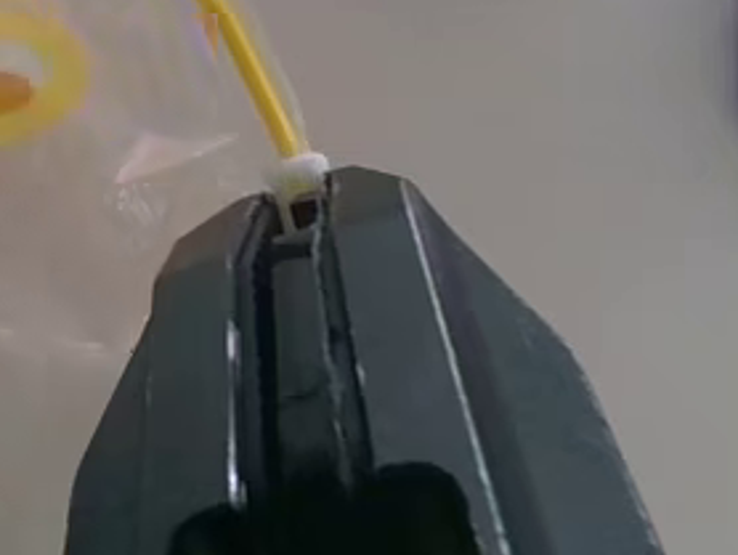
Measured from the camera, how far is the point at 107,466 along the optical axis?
2.68 inches

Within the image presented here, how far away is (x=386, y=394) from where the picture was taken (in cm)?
6.7

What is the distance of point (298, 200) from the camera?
0.304 feet

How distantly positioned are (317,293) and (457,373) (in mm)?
14

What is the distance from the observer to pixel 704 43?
528 millimetres

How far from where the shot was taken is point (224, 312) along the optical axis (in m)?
0.074

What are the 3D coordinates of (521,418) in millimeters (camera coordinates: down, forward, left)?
(8, 66, -9)

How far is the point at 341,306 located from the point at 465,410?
0.012 metres

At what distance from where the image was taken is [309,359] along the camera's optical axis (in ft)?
0.240

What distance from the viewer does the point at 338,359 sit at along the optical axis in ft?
0.234

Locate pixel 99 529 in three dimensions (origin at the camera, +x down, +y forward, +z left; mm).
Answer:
(16, 65, 17)

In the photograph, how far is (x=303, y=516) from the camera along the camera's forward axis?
68 millimetres

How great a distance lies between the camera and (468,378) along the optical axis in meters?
0.068

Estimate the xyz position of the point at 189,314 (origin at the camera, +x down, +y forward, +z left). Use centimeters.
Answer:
(0.3, 7.5, 1.3)
